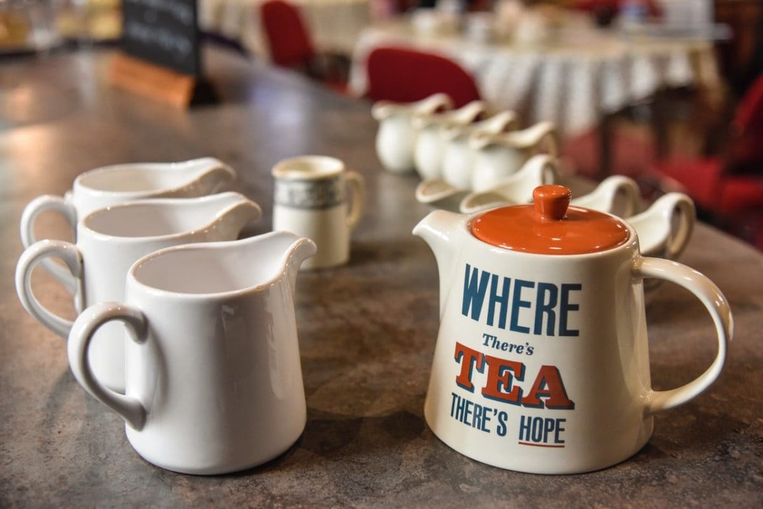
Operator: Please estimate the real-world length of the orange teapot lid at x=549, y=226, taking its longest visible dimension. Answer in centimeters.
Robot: about 11.3 centimeters
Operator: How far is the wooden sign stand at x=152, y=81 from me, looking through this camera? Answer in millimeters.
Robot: about 2153 millimeters
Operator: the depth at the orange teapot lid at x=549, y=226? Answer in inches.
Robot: about 35.5 inches
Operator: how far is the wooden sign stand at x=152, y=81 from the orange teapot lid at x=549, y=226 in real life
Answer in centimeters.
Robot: about 138.3 centimeters
